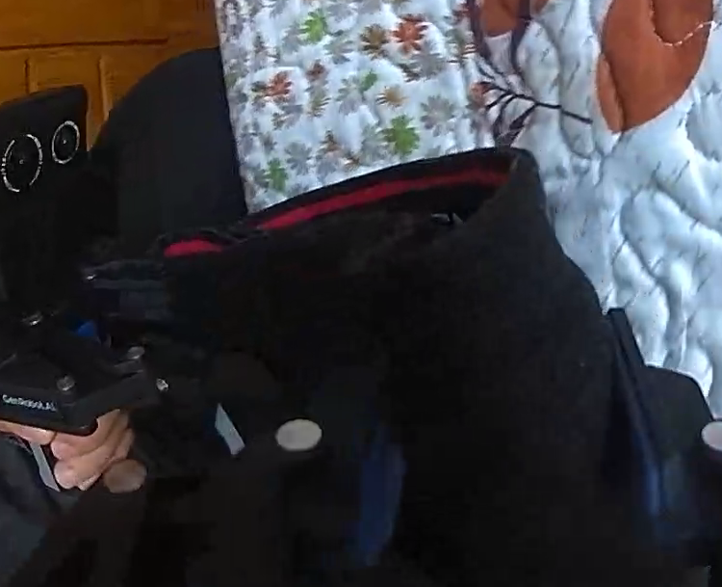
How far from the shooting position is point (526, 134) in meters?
0.157

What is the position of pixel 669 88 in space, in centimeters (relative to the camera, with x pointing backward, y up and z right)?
(-11.8, 4.7, 7.1)

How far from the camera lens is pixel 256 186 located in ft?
0.856

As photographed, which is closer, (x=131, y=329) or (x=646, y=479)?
(x=646, y=479)

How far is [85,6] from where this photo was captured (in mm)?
950

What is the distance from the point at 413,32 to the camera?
0.587 feet

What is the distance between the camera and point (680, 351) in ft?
0.459

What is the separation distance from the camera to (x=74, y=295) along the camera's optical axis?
0.785ft

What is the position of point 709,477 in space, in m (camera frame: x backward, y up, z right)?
(-0.067, -0.027, 0.045)

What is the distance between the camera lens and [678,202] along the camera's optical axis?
5.02 inches

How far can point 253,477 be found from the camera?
7.9 cm

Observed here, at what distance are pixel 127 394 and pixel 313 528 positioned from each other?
0.135 meters

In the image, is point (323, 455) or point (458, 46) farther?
point (458, 46)

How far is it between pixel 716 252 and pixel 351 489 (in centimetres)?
10.4

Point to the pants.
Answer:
(412,321)

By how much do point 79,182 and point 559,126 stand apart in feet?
0.659

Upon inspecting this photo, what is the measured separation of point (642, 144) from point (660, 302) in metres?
0.042
